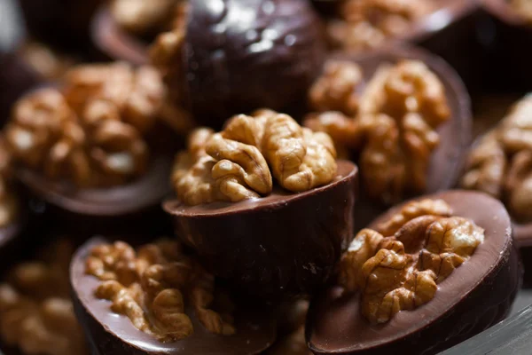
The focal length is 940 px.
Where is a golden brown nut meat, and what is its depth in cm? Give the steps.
Pixel: (252, 160)
Opposite edges: (174, 172), (333, 147)
Apparent size = √((333 − 174)² + (172 − 147)²) = 161 px
Real size ≈ 3.0 cm
Distance from the camera = focal length × real size / apparent size = 940 × 3.0 / 161 = 17.5 cm
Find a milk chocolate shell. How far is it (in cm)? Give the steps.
Pixel: (274, 235)
Opposite edges: (185, 242), (352, 224)
Apparent size = √((352 − 185)² + (242 − 224)²) = 168 px
Real size ≈ 3.0 cm
Distance from the camera = focal length × real size / apparent size = 940 × 3.0 / 168 = 16.8 cm
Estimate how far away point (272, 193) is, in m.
0.169
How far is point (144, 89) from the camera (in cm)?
22.6
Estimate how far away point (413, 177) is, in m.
0.201
